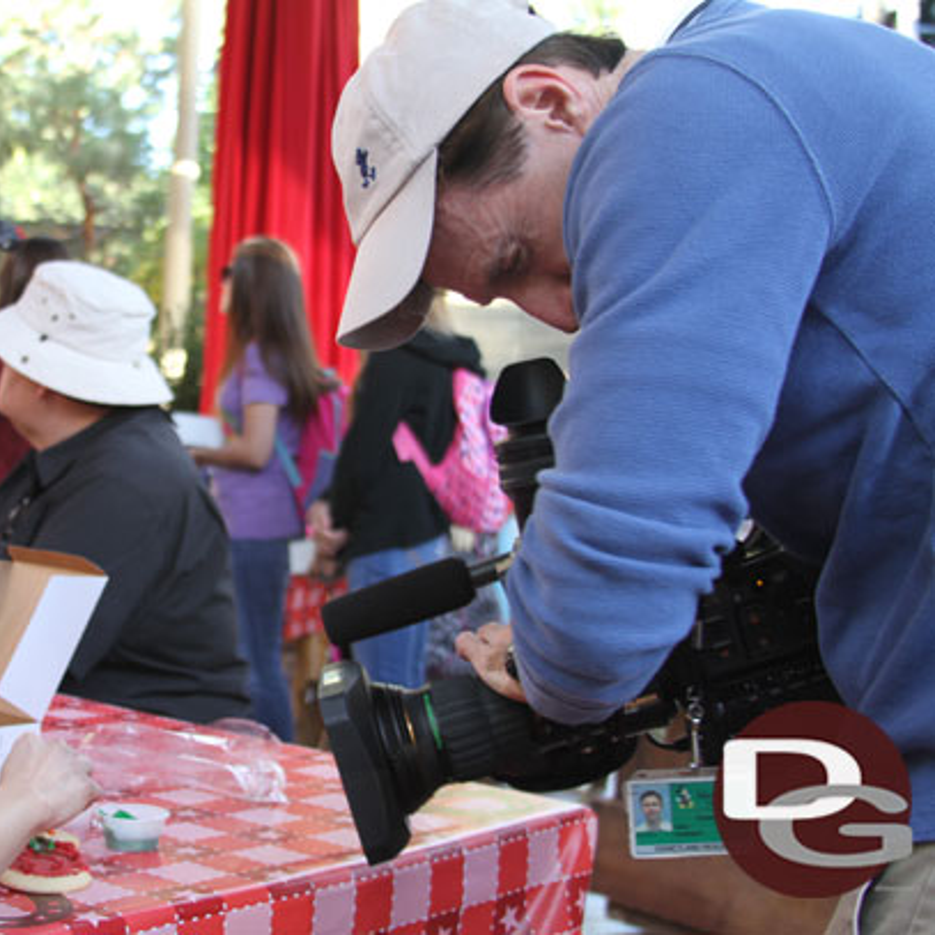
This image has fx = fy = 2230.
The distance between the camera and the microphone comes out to 2.25 m.
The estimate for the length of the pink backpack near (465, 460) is 0.34 m.
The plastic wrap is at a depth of 2.73 m.
